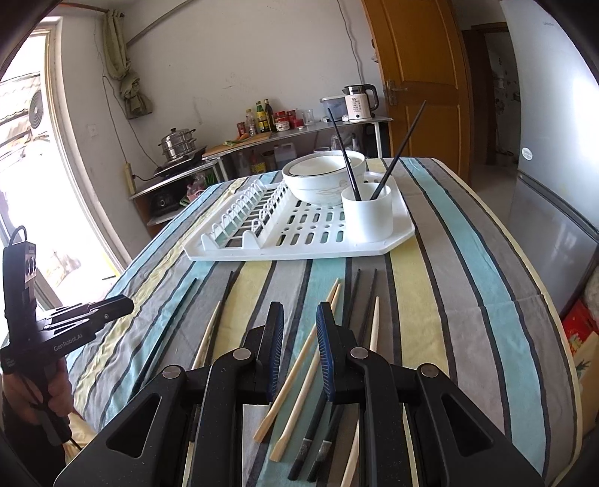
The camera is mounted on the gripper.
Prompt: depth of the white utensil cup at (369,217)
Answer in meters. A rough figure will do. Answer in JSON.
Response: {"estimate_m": 0.28}

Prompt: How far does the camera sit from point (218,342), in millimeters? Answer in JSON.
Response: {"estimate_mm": 232}

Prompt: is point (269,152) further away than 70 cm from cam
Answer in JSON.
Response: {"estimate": true}

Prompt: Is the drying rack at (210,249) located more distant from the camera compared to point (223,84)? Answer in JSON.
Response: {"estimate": false}

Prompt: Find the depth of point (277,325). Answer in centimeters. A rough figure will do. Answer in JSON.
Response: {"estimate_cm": 10}

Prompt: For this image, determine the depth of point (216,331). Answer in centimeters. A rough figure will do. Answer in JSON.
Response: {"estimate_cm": 24}

